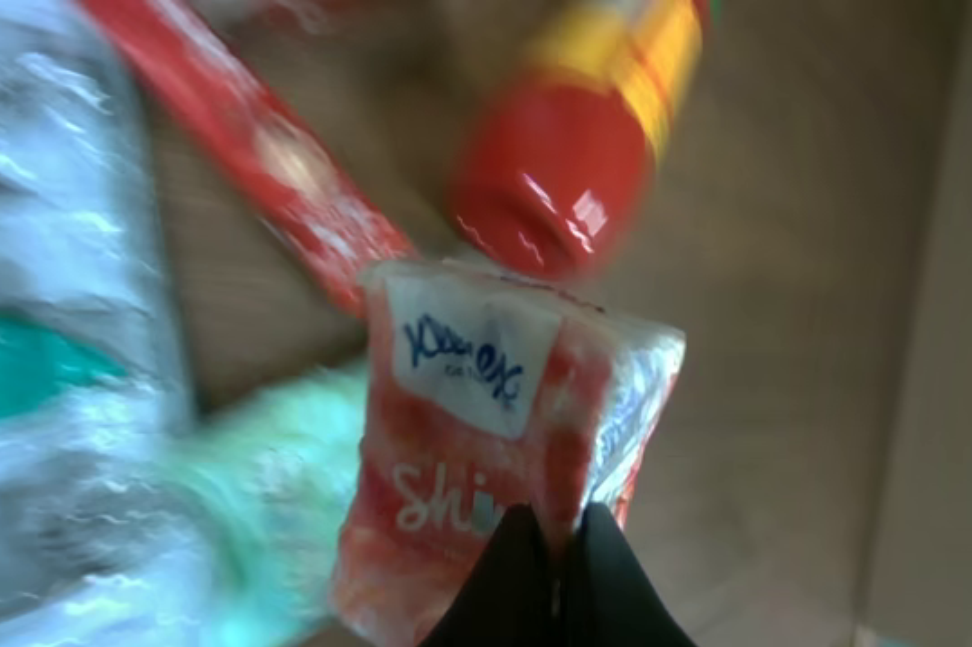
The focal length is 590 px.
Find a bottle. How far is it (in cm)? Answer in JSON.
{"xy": [560, 156], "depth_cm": 18.4}
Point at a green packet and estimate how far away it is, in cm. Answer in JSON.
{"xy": [262, 470], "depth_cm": 16.1}
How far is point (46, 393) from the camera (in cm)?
13.3
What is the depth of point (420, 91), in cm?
20.5
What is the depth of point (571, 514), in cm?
8.3
